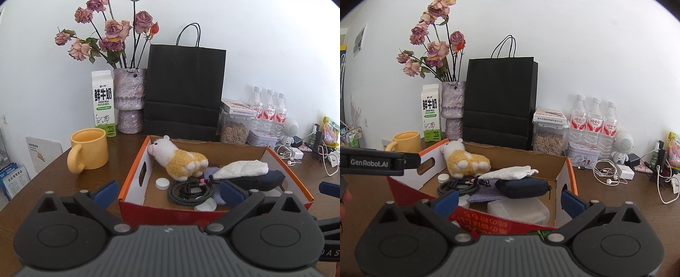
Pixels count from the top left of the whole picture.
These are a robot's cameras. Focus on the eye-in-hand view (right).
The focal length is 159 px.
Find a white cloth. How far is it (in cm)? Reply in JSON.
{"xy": [510, 172], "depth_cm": 25.2}
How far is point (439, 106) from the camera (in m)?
0.565
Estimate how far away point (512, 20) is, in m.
0.477
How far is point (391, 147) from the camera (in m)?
0.360
